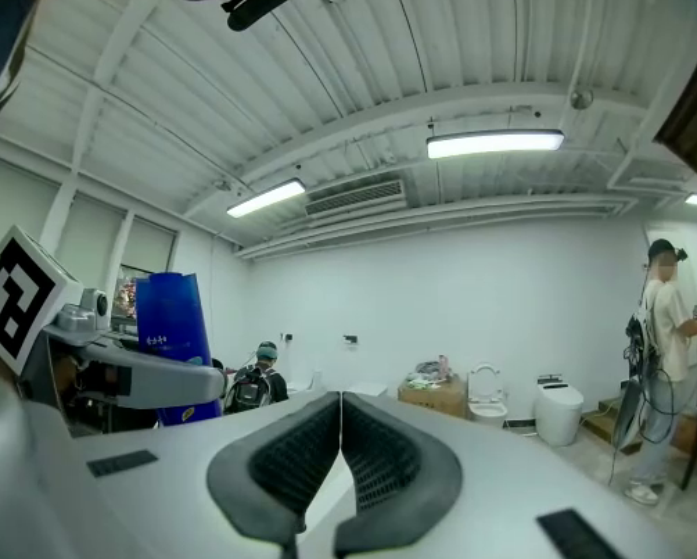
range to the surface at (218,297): 10.5 ft
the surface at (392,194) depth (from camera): 7.3 ft
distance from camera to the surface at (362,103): 4.7 ft
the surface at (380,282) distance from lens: 9.2 ft
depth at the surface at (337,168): 7.1 ft
